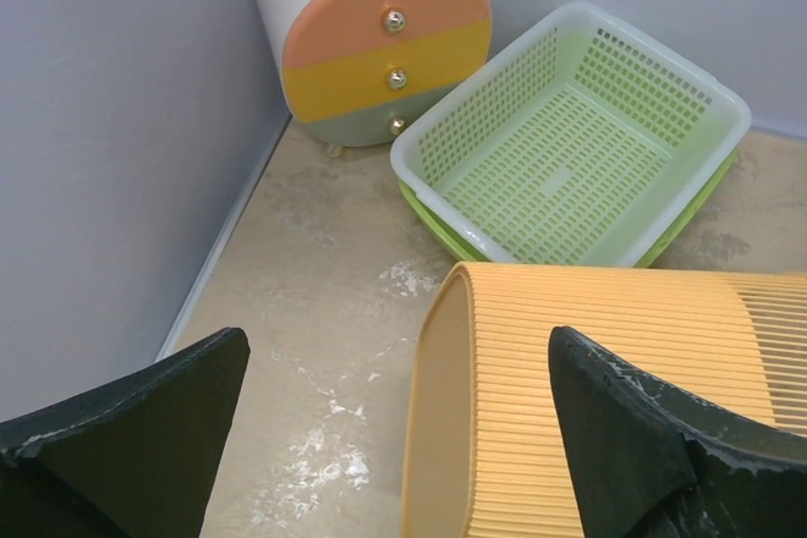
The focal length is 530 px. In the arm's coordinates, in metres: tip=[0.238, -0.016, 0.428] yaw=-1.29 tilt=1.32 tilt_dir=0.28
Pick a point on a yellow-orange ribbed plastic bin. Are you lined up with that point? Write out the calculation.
Yellow-orange ribbed plastic bin: pixel (770, 341)
Where the gripper would land if it went straight down: (408, 459)
Gap right in the image: about 0.253 m
Gap up in the image: about 0.064 m
Image right, in the arm's axes = (cos(yaw), sin(yaw)) = (cos(-1.29), sin(-1.29)) = (0.277, -0.961)
Image up, in the arm's axes = (-sin(yaw), cos(yaw)) = (0.961, 0.277)
Move = gap right * image right + gap up * image up = 0.253 * (0.277, -0.961) + 0.064 * (0.961, 0.277) = (0.132, -0.225) m
New position = tip + move = (0.238, -0.016) + (0.132, -0.225) = (0.370, -0.241) m
Distance to move = sqrt(0.132^2 + (-0.225)^2) = 0.261 m
Lined up (within 0.02 m)? 0.261 >= 0.02, so no
